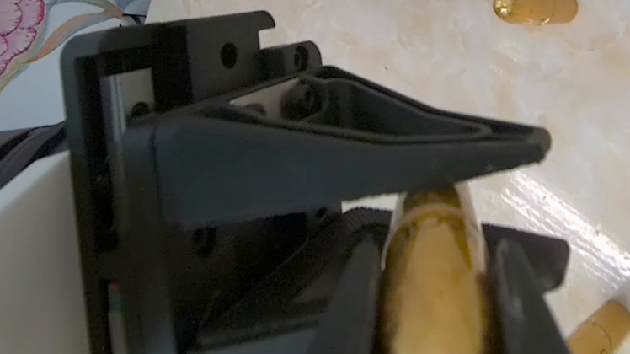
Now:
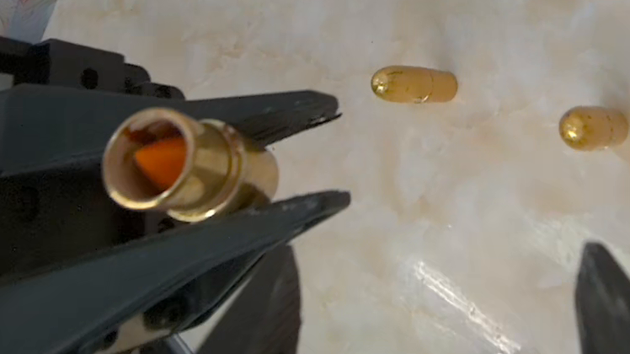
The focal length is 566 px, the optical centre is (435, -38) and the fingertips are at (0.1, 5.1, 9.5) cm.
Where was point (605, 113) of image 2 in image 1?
out of view
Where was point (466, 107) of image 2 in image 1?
[588, 28]
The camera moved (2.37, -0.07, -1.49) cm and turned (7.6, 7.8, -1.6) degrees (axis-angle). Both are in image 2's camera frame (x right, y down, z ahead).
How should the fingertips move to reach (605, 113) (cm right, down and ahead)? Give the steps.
Match in image 1: out of view, so can't triangulate
Depth by eye ≈ 28.1 cm
Right of the camera ≈ 8.5 cm
Down from the camera ≈ 7.0 cm
From the fingertips = (right, down, depth) - fingertips = (8.5, 7.0, 28.1) - (0.1, 5.1, 9.5) = (8.4, 1.9, 18.6) cm
Is that point where the fingertips would close? no
